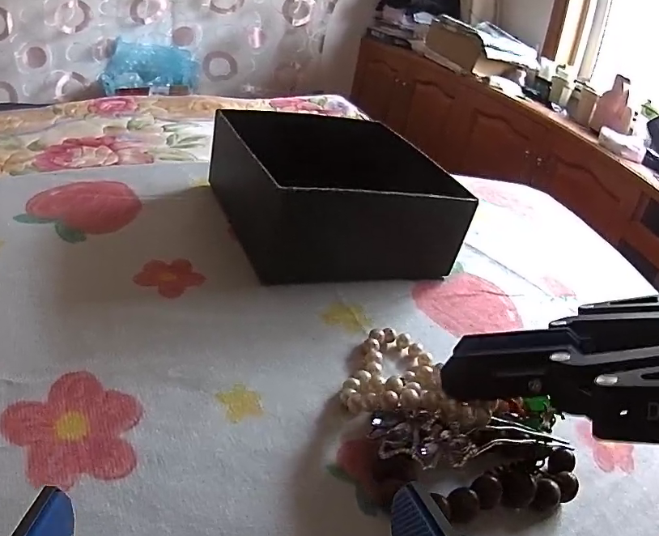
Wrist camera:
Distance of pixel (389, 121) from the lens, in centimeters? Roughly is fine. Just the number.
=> 218
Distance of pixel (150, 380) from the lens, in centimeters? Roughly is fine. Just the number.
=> 19
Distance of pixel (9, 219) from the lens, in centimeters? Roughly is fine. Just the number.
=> 26
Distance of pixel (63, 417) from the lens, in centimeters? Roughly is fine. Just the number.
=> 16
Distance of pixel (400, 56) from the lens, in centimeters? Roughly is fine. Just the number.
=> 206
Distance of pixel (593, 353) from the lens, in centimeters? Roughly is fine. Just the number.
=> 19
